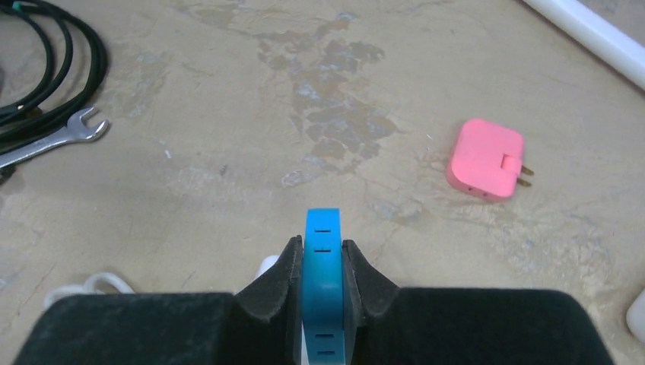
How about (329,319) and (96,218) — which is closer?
(329,319)

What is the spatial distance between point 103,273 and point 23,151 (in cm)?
13.6

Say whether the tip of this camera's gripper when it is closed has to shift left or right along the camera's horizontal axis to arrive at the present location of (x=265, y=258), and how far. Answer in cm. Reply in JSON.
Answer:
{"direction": "left", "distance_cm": 4.9}

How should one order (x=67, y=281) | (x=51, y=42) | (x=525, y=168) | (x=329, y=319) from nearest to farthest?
(x=329, y=319)
(x=67, y=281)
(x=525, y=168)
(x=51, y=42)

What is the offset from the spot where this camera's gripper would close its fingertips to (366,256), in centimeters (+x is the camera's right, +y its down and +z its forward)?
(3.3, 3.0, 11.6)

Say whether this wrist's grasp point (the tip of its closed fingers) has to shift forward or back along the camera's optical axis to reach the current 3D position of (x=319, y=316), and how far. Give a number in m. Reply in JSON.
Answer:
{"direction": "back", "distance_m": 0.027}

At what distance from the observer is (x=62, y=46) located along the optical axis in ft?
1.07

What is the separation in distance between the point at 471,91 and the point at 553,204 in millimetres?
126

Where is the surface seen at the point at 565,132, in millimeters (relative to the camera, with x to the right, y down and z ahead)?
(222, -51, 306)

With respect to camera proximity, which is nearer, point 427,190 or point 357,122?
point 427,190

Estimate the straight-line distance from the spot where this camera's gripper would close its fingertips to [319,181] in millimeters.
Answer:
140

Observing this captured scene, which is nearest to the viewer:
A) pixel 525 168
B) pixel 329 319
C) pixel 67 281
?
pixel 329 319

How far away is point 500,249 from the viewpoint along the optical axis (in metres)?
0.27

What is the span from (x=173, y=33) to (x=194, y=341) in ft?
1.24

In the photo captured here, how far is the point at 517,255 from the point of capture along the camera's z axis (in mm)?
267

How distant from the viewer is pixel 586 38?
0.32 metres

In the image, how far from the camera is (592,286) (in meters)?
0.26

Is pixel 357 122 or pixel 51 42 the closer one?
pixel 357 122

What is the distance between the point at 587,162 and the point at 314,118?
251mm

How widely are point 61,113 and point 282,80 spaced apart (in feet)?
0.65

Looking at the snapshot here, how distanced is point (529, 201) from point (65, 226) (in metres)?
0.39

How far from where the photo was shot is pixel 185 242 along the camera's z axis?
26.5cm

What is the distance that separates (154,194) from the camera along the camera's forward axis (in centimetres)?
27.8

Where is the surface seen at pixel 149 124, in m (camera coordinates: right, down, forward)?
(-0.164, -0.057, 0.300)

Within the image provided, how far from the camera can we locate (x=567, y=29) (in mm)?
331

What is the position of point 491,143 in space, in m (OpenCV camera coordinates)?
(0.140, -0.037, 0.281)

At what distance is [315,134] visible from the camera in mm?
299
